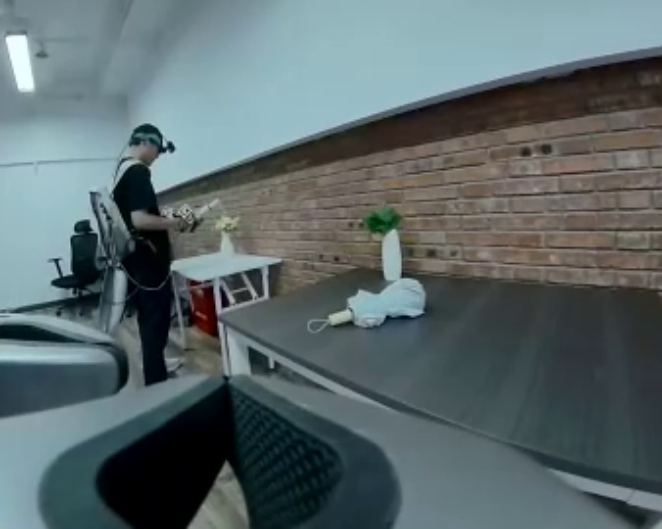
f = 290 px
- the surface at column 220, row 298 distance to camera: 1.64 m
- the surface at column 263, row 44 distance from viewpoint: 1.43 m
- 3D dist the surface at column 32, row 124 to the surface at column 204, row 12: 3.18 m
